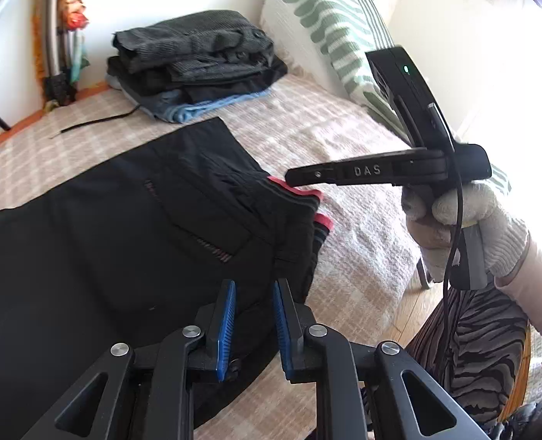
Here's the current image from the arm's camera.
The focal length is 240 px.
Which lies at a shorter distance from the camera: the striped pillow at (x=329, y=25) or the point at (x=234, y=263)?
The point at (x=234, y=263)
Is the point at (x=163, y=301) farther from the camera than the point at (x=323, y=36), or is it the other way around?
The point at (x=323, y=36)
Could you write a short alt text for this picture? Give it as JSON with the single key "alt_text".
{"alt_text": "Dark clothing spread out on a pale textured bedspread, with a black gripper reaching in from the right and another with blue fingertips at the bottom."}
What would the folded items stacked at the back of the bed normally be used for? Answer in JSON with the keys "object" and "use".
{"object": "stack of folded clothes", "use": "wearing"}
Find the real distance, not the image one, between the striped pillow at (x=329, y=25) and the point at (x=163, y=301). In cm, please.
64.0cm
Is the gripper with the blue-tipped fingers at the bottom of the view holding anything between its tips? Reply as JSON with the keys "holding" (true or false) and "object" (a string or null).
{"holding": false, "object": null}
